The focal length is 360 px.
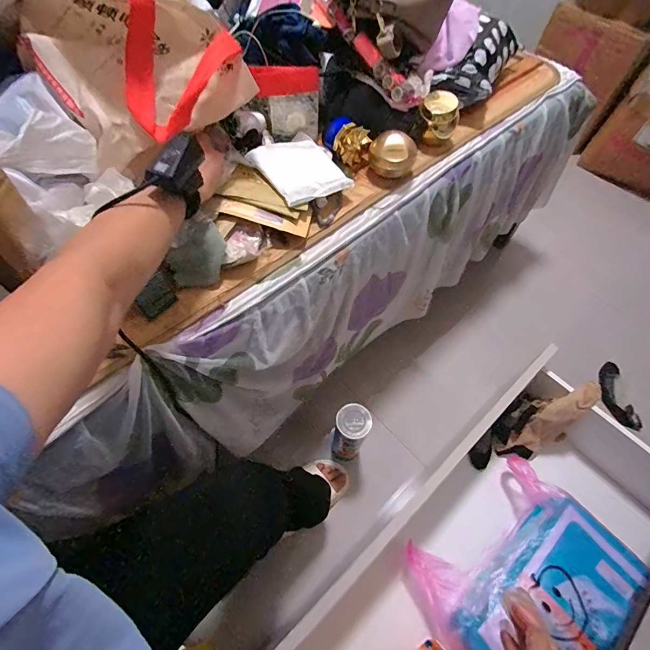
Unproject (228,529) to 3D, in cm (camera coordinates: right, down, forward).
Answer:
(-16.1, 33.9, 60.3)

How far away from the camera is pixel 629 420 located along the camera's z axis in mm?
861

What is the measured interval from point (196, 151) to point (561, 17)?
162.9 centimetres

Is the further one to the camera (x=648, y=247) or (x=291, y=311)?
(x=648, y=247)

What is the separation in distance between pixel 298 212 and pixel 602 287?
1401 millimetres

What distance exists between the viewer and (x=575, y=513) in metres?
0.66

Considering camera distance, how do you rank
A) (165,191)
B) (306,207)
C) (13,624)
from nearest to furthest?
(13,624) < (165,191) < (306,207)

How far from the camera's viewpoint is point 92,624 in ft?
0.61

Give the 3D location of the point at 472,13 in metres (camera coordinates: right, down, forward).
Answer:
(0.275, -0.579, 0.675)

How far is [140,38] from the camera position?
1.293 feet

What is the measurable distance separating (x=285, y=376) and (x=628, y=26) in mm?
1607

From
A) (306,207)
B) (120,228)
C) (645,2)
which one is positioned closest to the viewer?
(120,228)

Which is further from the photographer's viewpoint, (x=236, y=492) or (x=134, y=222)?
(x=236, y=492)

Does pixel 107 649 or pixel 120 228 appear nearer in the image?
pixel 107 649

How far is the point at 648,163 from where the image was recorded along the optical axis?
4.031 ft

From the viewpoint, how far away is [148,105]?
0.42 meters

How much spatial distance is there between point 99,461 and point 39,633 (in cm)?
30.6

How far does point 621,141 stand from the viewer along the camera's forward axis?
126.6cm

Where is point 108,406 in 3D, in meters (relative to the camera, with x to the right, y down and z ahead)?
(-0.240, 0.091, 0.403)

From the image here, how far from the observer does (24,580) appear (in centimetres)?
15.5

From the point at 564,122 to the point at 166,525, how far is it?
1.09 m

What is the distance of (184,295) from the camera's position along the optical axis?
1.531ft

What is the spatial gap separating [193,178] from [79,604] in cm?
36.0
